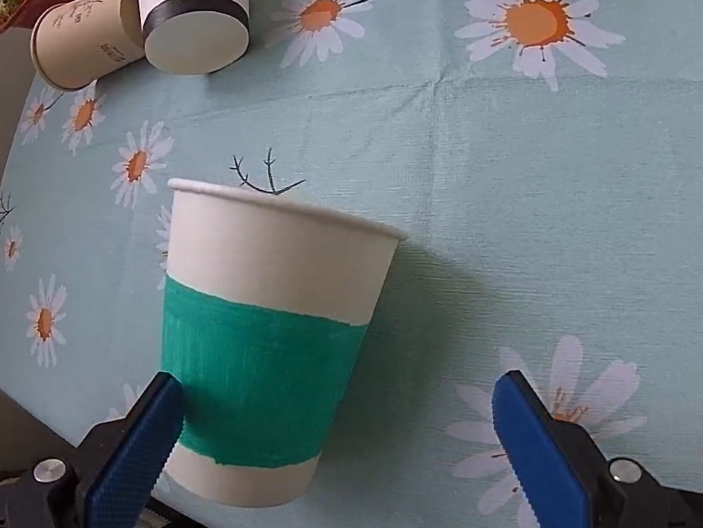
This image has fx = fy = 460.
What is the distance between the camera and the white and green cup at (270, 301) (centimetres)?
approximately 11.0 cm

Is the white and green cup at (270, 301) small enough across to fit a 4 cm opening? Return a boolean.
false

